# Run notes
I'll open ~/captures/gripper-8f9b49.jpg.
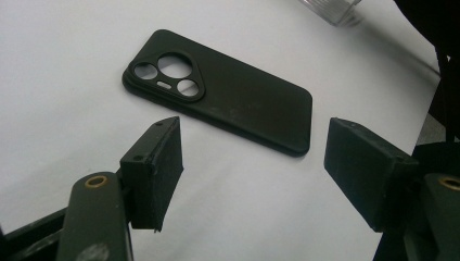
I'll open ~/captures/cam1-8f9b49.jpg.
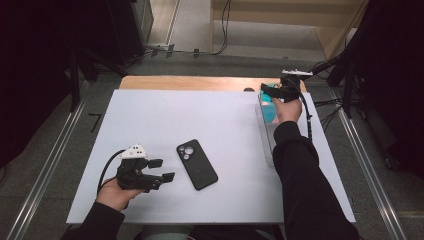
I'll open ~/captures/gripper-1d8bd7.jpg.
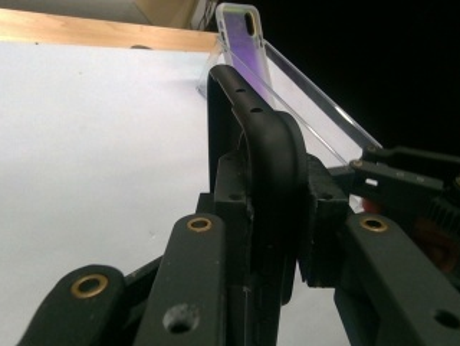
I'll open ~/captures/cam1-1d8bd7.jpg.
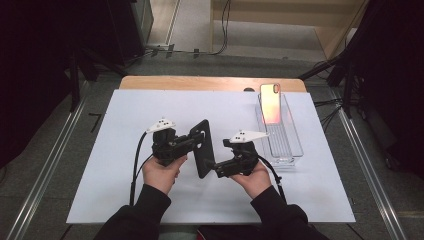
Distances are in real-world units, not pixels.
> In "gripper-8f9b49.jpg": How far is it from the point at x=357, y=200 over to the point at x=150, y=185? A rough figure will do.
~72 mm.
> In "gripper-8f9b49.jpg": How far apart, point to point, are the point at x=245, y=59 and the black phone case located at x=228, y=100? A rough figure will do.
~72 mm.
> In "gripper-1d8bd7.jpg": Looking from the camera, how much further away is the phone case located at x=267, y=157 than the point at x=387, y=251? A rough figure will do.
~24 mm.
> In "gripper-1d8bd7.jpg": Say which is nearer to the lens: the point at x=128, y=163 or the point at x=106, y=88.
The point at x=128, y=163.
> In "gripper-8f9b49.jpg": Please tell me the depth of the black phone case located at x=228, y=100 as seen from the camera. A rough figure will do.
~200 mm.
